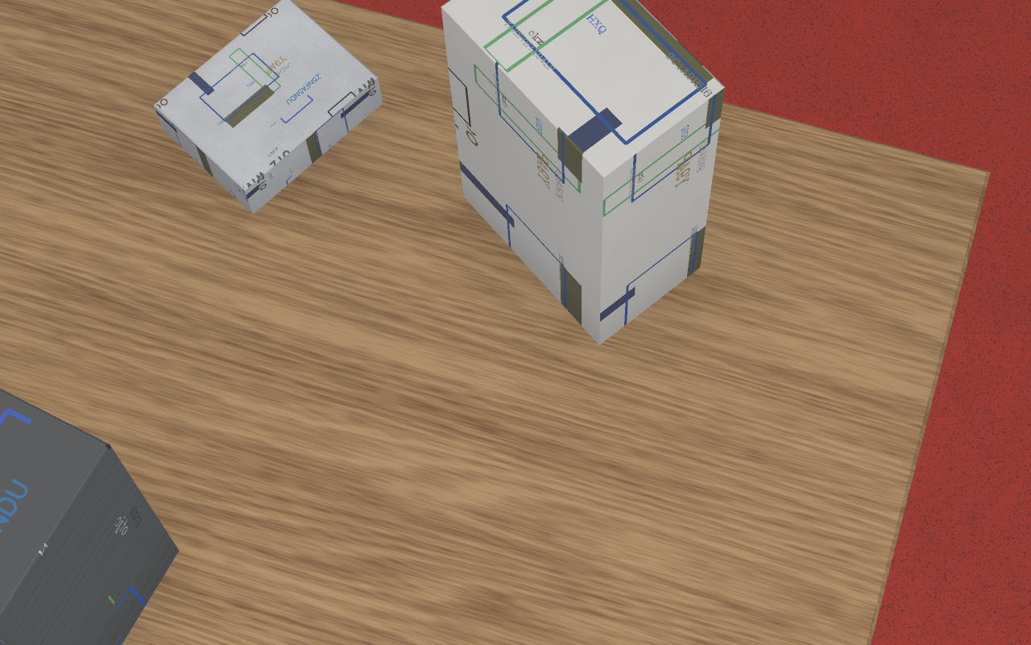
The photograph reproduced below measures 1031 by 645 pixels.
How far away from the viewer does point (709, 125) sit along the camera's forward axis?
2.520 ft

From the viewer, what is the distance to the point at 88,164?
932mm

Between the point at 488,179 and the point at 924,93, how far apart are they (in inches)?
34.28

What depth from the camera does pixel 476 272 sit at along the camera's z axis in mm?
903

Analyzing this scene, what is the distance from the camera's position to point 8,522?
713mm

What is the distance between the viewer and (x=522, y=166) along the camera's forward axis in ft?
2.660

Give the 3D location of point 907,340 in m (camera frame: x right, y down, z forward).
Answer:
(0.180, 0.008, 0.883)

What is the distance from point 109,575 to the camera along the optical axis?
0.785 meters

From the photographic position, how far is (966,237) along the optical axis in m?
0.903

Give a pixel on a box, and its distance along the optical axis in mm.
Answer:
[269,104], 912 mm

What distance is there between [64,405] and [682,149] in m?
0.316

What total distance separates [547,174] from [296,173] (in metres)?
0.178

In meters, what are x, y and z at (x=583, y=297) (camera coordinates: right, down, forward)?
(0.030, -0.011, 0.858)

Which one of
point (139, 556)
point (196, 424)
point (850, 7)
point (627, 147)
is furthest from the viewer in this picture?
point (850, 7)

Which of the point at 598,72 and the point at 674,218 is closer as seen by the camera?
the point at 598,72

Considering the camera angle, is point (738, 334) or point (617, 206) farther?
point (738, 334)

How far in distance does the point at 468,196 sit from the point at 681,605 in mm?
220

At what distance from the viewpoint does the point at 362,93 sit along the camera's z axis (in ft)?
3.008
